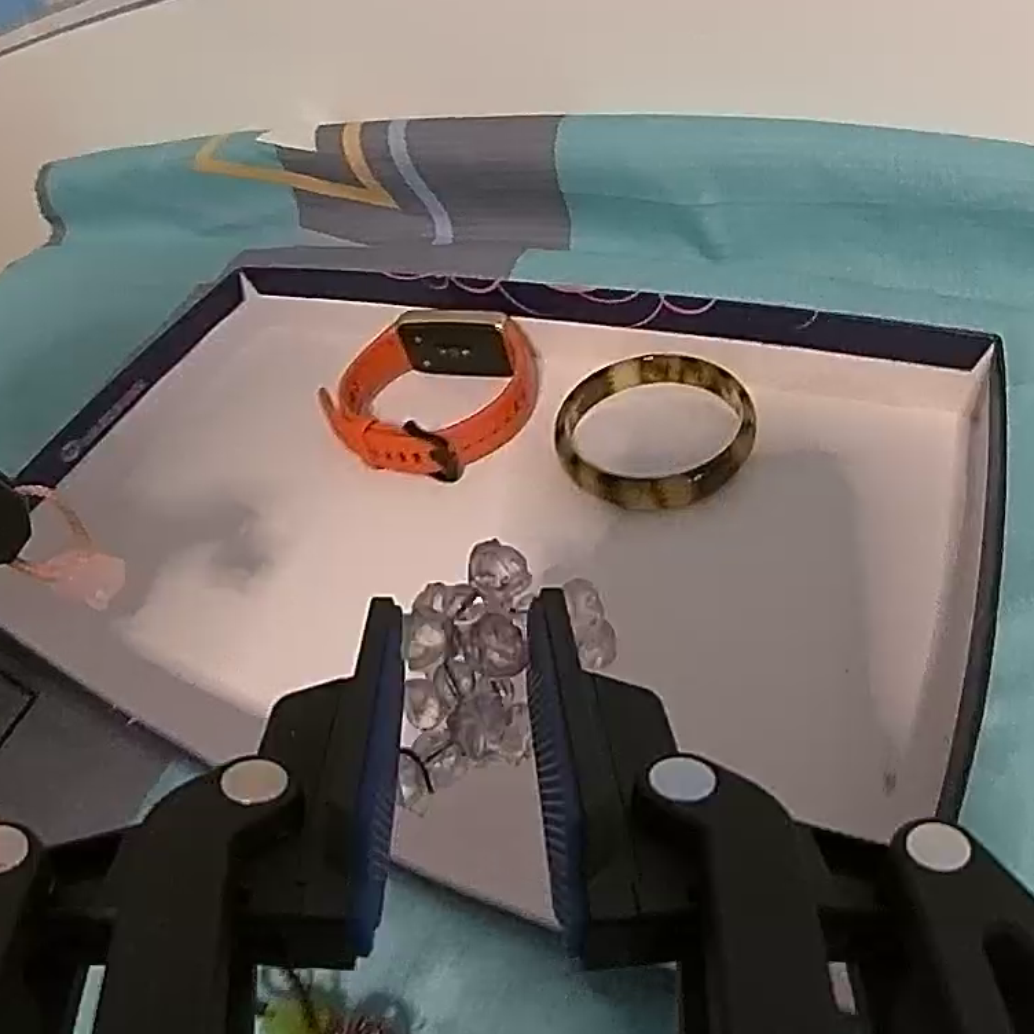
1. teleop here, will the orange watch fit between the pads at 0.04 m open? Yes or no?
No.
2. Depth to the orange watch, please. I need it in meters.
0.297
